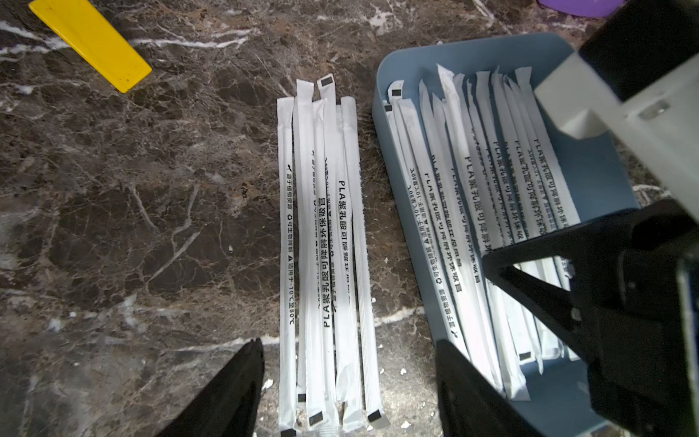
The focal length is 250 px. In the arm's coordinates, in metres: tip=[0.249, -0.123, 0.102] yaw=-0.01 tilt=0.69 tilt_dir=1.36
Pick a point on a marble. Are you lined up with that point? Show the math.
Marble: pixel (131, 226)
Going straight down, the gripper lands at: (324, 311)
Offset right in the image ≈ -0.138 m
Offset up in the image ≈ 0.058 m
Image right, in the arm's axes = (cos(yaw), sin(yaw)) = (cos(-0.01), sin(-0.01)) = (1.000, -0.010)
Image up, in the arm's axes = (-sin(yaw), cos(yaw)) = (0.010, 1.000)
Move = offset right * image right + offset up * image up = -0.138 * (1.000, -0.010) + 0.058 * (0.010, 1.000) = (-0.137, 0.059) m
New position = tip + move = (0.249, -0.123) + (-0.137, 0.059) = (0.112, -0.064) m
Length of the move = sqrt((-0.137)^2 + 0.059^2) = 0.149 m
Lined up (within 0.02 m)? 0.149 >= 0.02, so no
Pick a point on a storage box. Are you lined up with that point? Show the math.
Storage box: pixel (594, 173)
Going straight down, the gripper lands at: (324, 311)
Offset right in the image ≈ 0.227 m
Offset up in the image ≈ 0.100 m
Image right, in the arm's axes = (cos(yaw), sin(yaw)) = (cos(-0.01), sin(-0.01)) = (1.000, -0.010)
Image up, in the arm's axes = (-sin(yaw), cos(yaw)) = (0.010, 1.000)
Move = offset right * image right + offset up * image up = 0.227 * (1.000, -0.010) + 0.100 * (0.010, 1.000) = (0.228, 0.098) m
New position = tip + move = (0.249, -0.123) + (0.228, 0.098) = (0.477, -0.025) m
Length of the move = sqrt(0.228^2 + 0.098^2) = 0.248 m
Lined up (within 0.02 m)? 0.248 >= 0.02, so no
